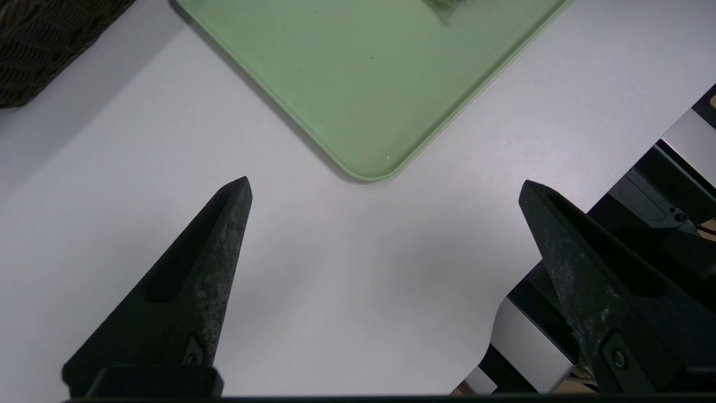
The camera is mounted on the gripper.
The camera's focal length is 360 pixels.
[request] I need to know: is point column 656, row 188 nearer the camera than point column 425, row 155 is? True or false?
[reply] false
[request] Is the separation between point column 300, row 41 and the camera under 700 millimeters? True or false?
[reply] true
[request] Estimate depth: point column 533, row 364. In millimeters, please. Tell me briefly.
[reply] Somewhere near 397 millimeters.
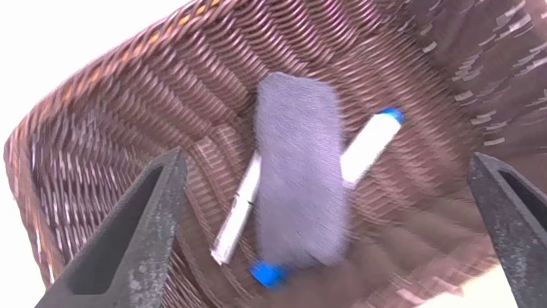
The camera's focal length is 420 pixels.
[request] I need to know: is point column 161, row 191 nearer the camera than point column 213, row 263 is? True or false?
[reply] true
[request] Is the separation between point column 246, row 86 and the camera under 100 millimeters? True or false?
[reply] false
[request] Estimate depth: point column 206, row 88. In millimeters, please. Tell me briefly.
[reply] Somewhere near 289 millimeters.
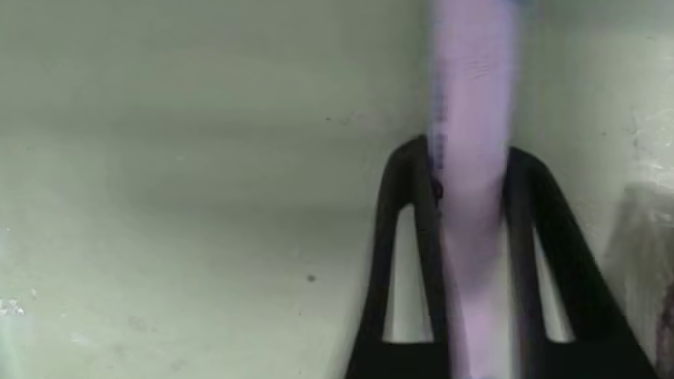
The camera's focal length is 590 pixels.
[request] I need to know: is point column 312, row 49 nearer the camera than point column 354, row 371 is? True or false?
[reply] false
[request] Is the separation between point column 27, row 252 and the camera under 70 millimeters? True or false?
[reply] false
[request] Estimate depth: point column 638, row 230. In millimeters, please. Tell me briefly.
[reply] Somewhere near 124 millimeters.
